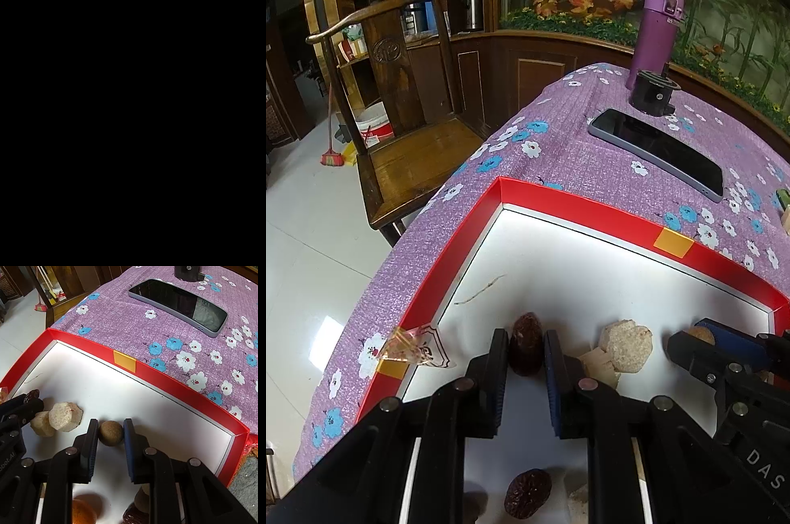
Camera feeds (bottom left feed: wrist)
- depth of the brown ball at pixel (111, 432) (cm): 10.7
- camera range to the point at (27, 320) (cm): 153.7
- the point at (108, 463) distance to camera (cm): 11.8
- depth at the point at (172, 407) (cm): 13.3
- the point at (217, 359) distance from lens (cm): 15.1
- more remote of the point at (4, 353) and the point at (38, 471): point at (4, 353)
